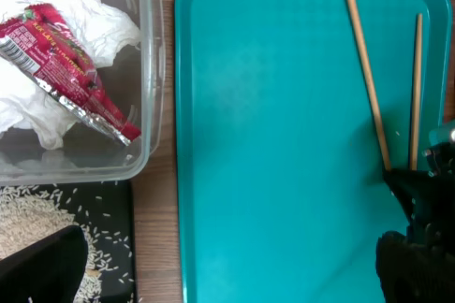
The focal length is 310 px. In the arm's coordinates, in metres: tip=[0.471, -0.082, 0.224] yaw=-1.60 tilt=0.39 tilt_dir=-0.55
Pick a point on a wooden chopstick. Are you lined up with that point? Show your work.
Wooden chopstick: pixel (351, 2)
Where the gripper would land: (188, 142)
Error right in the picture ≈ 0.172 m
Error up in the picture ≈ 0.150 m
Picture right, in the arm's axes = (cos(yaw), sin(yaw)) = (cos(-1.60), sin(-1.60)) = (-0.029, -1.000)
Picture up, in the arm's axes = (-sin(yaw), cos(yaw)) = (1.000, -0.029)
Move = error right × picture right + error up × picture up = 0.172 × (-0.029, -1.000) + 0.150 × (1.000, -0.029) = (0.145, -0.176) m
Target = tip + move = (0.471, -0.082) + (0.145, -0.176) = (0.616, -0.258) m
Distance to move = √(0.145² + (-0.176)²) = 0.228 m
Lined up (within 0.02 m)? 0.228 ≥ 0.02, so no
